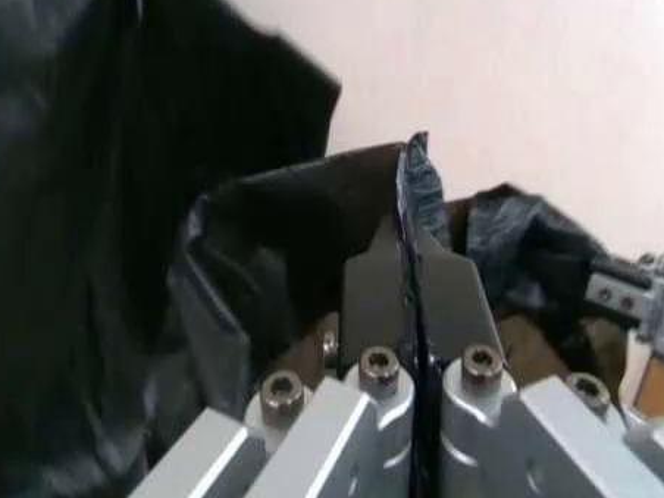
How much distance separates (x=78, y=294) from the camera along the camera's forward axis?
343 mm

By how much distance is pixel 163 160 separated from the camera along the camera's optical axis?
0.365 m

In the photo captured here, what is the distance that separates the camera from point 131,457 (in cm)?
41.7

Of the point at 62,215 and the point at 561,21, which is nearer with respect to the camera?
the point at 62,215

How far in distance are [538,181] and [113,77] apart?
700mm

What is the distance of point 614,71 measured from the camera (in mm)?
852

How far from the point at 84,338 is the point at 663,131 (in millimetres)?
1164

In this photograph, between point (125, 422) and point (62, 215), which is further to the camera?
point (125, 422)

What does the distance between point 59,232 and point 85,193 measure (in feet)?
0.083

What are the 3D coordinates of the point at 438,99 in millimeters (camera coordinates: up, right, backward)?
(143, 136, -598)

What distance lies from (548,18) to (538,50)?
36 mm

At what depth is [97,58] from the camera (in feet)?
1.012

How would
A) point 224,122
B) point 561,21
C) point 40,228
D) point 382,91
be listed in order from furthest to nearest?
point 561,21 > point 382,91 > point 224,122 > point 40,228

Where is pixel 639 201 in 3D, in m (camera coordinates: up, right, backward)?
(0.085, 0.746, -1.111)

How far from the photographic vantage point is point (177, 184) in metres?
0.379

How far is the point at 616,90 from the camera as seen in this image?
2.880 ft

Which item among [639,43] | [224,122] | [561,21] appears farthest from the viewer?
[639,43]

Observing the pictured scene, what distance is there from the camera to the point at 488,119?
2.206 ft

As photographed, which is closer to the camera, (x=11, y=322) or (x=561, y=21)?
(x=11, y=322)

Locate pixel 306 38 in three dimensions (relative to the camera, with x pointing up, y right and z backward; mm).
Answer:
(152, -24, -461)

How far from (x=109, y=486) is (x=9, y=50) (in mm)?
266

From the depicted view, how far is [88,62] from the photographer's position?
305 mm

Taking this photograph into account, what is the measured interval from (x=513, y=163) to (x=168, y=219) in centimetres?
55.9
